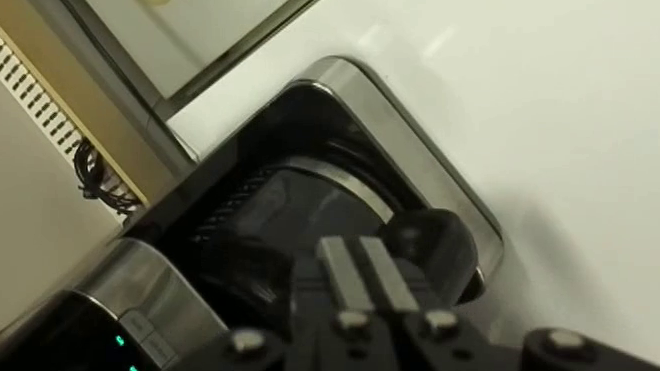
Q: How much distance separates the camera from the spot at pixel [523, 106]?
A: 18.2 inches
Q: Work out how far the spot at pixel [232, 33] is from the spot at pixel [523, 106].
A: 11.0 inches
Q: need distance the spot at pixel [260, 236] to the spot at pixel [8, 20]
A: 17.2 inches
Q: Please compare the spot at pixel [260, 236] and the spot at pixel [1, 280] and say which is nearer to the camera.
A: the spot at pixel [260, 236]
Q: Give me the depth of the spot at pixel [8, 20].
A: 28.2 inches
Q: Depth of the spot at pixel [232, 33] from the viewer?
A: 25.1 inches
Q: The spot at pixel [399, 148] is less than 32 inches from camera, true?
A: yes
